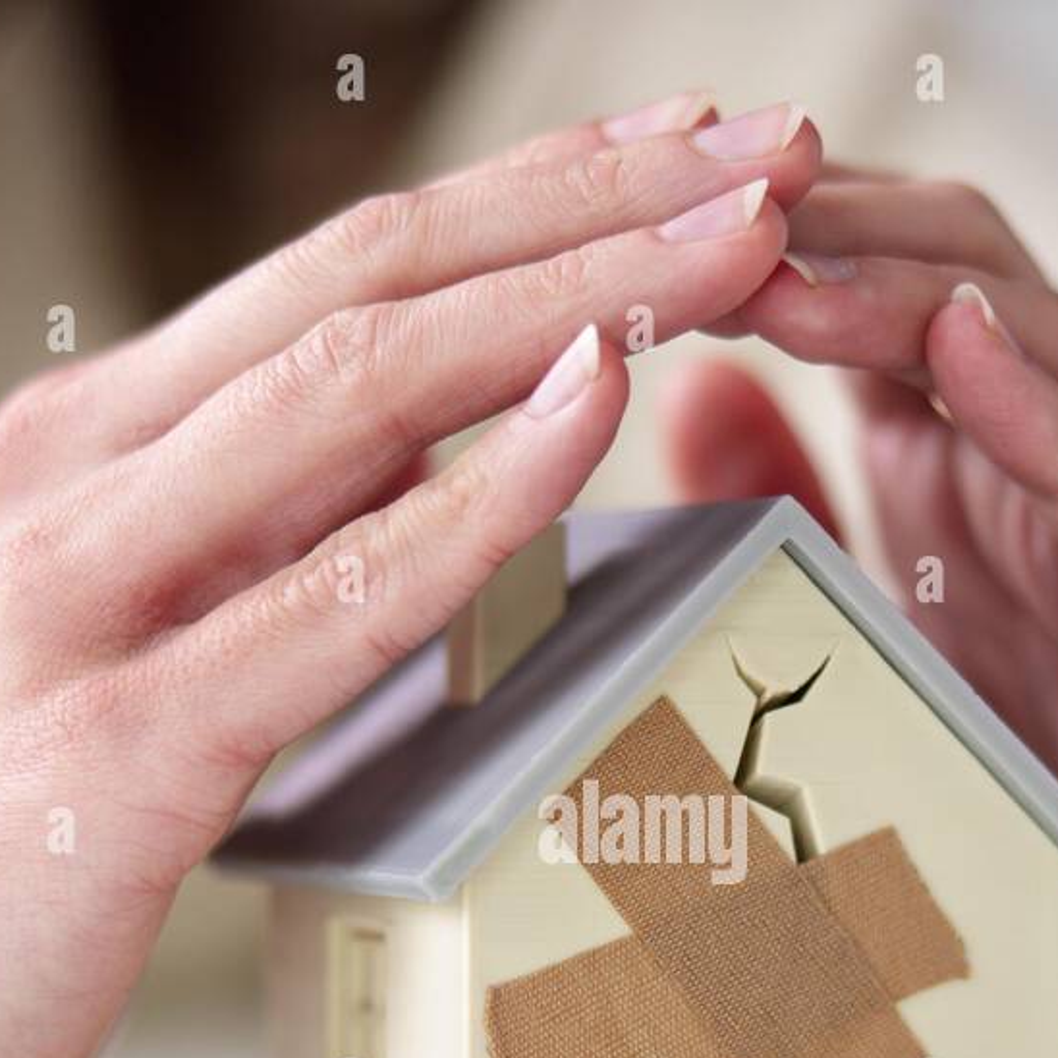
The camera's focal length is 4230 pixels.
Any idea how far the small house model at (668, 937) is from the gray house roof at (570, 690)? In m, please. 0.03 m
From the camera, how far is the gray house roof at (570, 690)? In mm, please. 501 mm
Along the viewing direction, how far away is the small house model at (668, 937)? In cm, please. 50 cm
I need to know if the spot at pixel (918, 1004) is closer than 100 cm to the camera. yes
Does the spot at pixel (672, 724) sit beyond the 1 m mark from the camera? no
